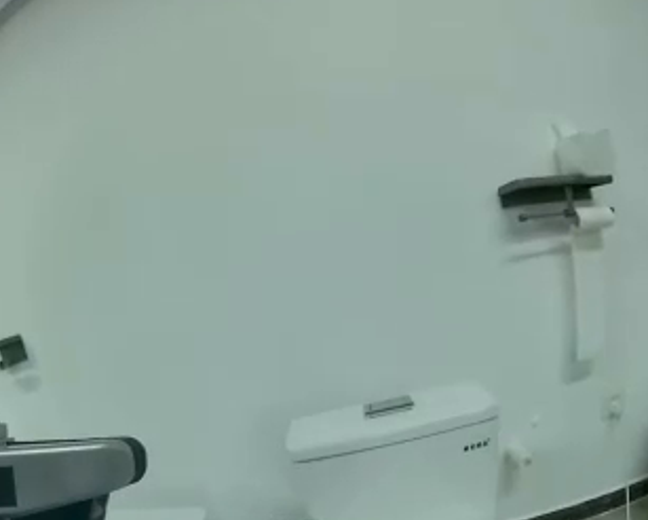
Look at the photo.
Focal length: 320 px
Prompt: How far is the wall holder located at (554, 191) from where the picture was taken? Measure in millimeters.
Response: From the lens, the wall holder located at (554, 191) is about 744 millimeters away.

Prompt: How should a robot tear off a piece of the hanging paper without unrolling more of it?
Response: Hold the roll still and tear gently

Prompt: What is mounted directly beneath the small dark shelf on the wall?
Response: A toilet paper roll on its holder

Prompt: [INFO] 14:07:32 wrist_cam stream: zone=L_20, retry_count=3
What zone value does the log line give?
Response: L_20

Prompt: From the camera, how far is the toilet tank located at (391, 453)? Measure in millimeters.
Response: From the lens, the toilet tank located at (391, 453) is about 437 millimeters away.

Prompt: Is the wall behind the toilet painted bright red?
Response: No, it is a pale colour

